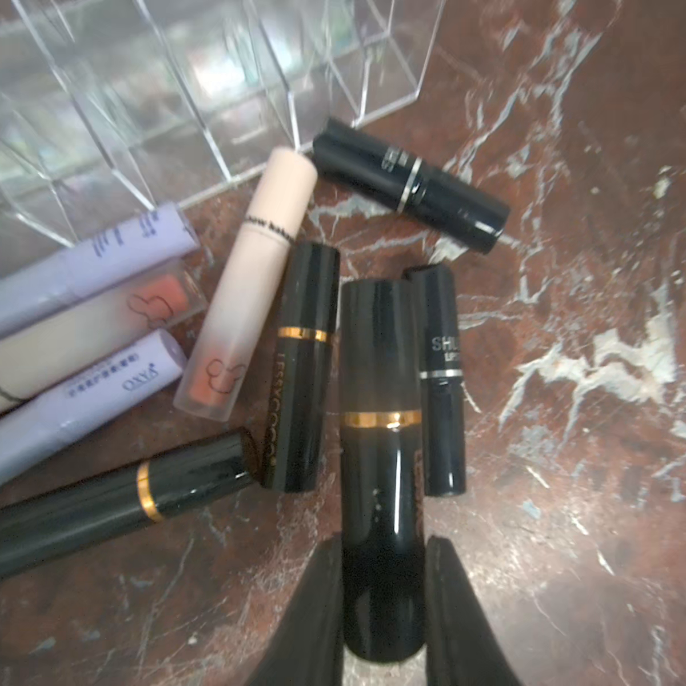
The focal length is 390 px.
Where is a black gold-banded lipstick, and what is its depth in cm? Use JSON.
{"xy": [33, 532], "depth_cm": 11.3}
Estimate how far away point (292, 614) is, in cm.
7.0
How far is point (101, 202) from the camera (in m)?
0.142
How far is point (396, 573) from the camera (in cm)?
8.3
